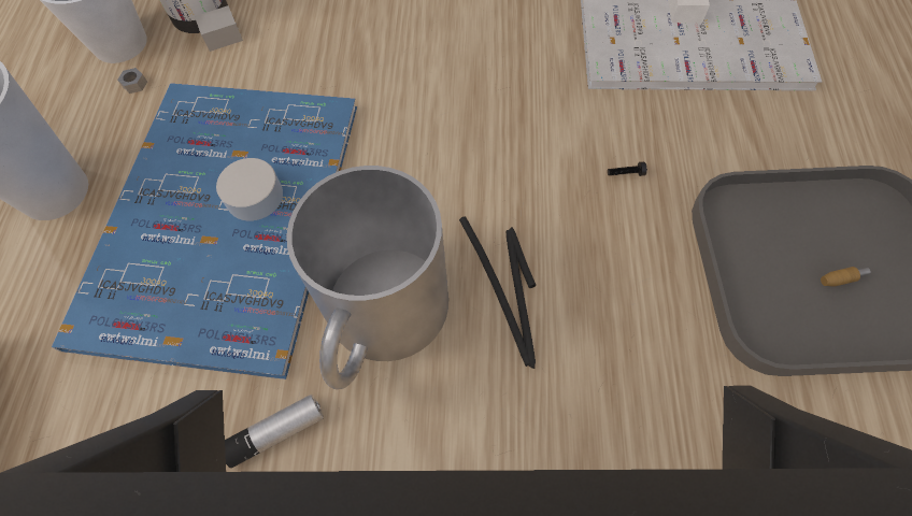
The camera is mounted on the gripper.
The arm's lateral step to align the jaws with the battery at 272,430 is 12.6 cm to the left.
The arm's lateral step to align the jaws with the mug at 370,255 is 7.5 cm to the left.
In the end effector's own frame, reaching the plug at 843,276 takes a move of 26.6 cm to the right, 0.1 cm up and 30.8 cm forward.
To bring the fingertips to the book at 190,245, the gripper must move 21.2 cm to the left, 2.1 cm up and 32.9 cm forward.
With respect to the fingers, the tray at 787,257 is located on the right.
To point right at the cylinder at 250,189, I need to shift 16.5 cm to the left and 6.3 cm up.
